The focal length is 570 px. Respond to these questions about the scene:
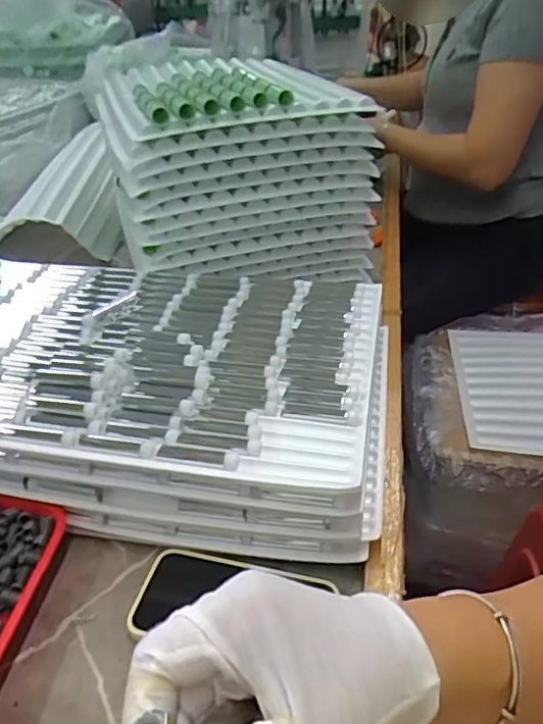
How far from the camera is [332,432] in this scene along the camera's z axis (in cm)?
46.3

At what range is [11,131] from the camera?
116.8cm

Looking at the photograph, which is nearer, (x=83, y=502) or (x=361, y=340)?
(x=83, y=502)

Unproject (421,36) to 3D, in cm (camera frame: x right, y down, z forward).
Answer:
(44.5, -97.1, 170.9)

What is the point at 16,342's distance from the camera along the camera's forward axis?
57.3 centimetres

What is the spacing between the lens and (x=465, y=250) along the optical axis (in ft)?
3.64

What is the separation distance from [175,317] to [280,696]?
1.513 ft

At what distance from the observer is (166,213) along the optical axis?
2.251 ft

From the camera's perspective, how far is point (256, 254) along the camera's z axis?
0.76 meters

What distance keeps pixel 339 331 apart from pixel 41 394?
0.925 feet

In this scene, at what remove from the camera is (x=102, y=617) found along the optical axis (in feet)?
1.45

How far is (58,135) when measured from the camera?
1242 mm

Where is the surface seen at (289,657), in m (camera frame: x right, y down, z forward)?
(0.006, 0.101, 0.196)

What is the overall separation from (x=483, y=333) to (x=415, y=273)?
18.2 cm

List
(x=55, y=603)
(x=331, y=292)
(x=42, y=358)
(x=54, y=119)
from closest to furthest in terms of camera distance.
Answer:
(x=55, y=603), (x=42, y=358), (x=331, y=292), (x=54, y=119)

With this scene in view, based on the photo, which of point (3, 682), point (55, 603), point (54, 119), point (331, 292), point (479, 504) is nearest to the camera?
point (3, 682)

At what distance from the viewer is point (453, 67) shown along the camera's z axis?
1.04 meters

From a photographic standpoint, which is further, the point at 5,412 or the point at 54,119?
the point at 54,119

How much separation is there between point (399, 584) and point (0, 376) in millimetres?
385

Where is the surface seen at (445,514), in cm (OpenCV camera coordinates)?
(28.4, 24.9, 93.7)

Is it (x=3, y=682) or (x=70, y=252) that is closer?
(x=3, y=682)

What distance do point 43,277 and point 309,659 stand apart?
0.60 meters

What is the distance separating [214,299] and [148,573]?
12.03 inches
